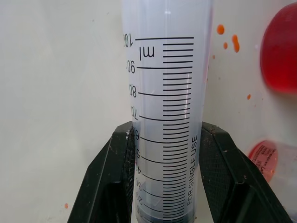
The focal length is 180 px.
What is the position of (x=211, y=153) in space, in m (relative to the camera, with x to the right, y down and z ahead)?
(0.027, 0.017, 0.077)

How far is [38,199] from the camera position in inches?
4.10

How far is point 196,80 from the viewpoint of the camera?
0.076 m

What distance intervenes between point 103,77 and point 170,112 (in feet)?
0.163

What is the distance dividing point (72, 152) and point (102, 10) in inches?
3.22

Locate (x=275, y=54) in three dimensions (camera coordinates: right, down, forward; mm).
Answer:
(114, -51, 160)

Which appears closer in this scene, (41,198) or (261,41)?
(41,198)

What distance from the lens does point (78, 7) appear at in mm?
96

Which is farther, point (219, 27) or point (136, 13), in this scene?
point (219, 27)

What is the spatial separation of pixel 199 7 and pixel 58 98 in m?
0.082

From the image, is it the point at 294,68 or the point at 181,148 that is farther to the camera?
the point at 294,68

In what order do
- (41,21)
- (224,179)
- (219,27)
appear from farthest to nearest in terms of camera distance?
(219,27), (41,21), (224,179)

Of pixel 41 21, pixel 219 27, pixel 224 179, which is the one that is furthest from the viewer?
pixel 219 27

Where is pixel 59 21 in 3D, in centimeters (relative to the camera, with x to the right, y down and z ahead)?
(-4.5, -4.7, 9.4)

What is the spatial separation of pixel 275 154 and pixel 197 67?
0.157m

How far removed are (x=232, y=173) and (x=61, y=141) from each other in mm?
88

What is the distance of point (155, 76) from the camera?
0.072 metres

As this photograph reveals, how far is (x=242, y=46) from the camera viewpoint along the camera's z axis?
0.167m

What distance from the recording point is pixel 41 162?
0.334 ft

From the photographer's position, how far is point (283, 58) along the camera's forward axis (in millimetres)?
156

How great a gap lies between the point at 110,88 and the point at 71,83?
21mm

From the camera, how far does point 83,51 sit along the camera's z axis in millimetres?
101

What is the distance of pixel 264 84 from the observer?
0.194m
